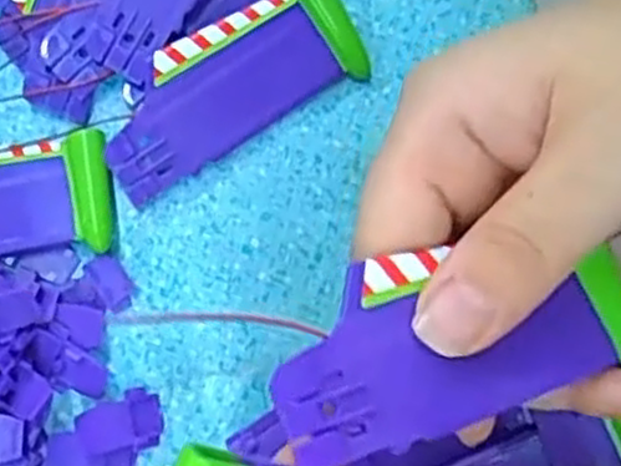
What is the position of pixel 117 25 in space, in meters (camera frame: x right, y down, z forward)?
(-0.060, -0.064, 0.270)

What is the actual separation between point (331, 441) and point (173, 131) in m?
0.127

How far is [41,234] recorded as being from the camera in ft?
0.870

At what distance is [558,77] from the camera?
19.1 cm

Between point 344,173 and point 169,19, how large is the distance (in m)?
0.074

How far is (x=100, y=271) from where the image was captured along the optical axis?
0.889ft

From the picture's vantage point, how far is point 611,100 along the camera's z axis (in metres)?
0.183

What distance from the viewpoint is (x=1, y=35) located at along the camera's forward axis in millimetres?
275

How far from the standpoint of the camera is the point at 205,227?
0.931 ft

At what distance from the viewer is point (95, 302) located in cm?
27.1

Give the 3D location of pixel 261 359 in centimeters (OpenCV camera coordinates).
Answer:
(-1.5, 3.8, 28.0)

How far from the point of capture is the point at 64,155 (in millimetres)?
270

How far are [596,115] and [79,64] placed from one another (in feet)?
0.517

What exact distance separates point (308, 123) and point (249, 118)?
0.019 metres

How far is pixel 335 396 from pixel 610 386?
2.59 inches

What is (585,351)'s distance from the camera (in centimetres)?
21.1

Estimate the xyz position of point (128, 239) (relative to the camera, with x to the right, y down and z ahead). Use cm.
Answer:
(-5.7, 0.2, 28.0)
